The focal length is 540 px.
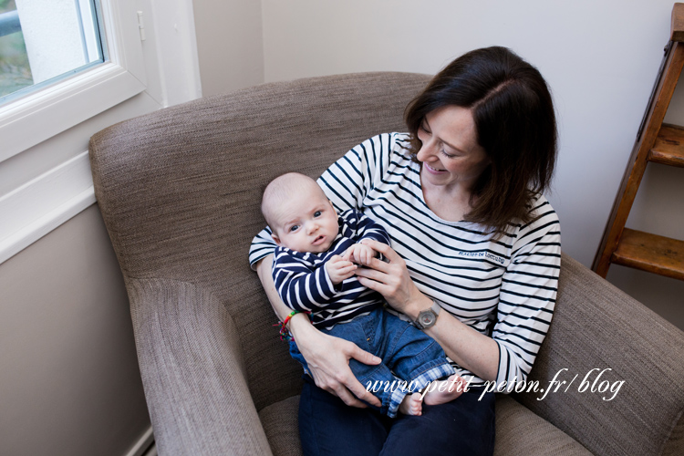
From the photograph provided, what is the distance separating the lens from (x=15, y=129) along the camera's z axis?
1019mm

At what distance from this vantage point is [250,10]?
181 centimetres

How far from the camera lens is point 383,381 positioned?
106 centimetres

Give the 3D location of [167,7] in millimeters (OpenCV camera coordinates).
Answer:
(-464, -585, 1430)

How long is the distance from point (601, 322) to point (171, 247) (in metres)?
0.93

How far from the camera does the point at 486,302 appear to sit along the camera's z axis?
3.89ft

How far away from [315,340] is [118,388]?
2.13 ft

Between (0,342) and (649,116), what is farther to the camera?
(649,116)

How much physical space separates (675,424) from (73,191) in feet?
4.28

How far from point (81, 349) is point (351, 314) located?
0.64 metres

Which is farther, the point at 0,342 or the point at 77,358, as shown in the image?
the point at 77,358

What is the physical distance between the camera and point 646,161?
4.64 feet

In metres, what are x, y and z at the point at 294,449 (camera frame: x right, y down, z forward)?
(-0.10, 0.46, 1.12)

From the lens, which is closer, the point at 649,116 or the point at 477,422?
the point at 477,422

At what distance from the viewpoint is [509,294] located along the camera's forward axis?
1167 mm

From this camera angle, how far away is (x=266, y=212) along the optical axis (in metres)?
1.19

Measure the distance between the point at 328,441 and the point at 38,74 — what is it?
0.99 m

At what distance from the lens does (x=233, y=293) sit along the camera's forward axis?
1212 millimetres

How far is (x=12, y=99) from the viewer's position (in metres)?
1.06

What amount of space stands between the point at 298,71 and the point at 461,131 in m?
1.06

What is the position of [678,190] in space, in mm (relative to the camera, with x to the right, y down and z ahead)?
(1067, -120, 1705)
